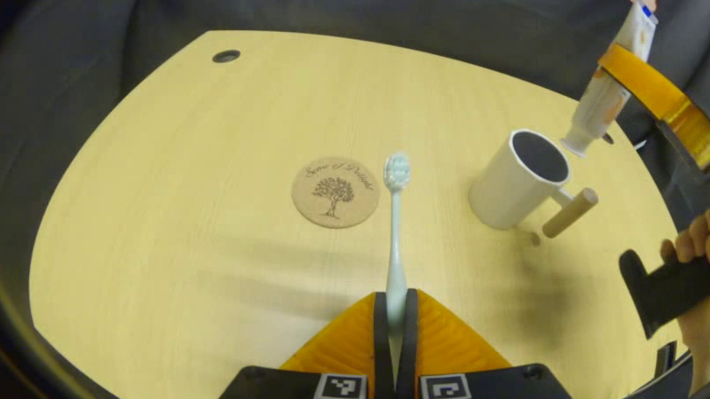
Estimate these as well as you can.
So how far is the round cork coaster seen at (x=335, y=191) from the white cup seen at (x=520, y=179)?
20.4 cm
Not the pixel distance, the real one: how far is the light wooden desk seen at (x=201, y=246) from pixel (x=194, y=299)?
6.3 cm
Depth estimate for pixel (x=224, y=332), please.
21.5 cm
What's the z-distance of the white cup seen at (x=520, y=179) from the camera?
25.4 cm
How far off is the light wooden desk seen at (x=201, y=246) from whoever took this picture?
26.2 cm
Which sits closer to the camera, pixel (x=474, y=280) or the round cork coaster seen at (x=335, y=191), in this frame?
pixel (x=474, y=280)
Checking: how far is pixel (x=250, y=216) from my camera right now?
29.0 cm
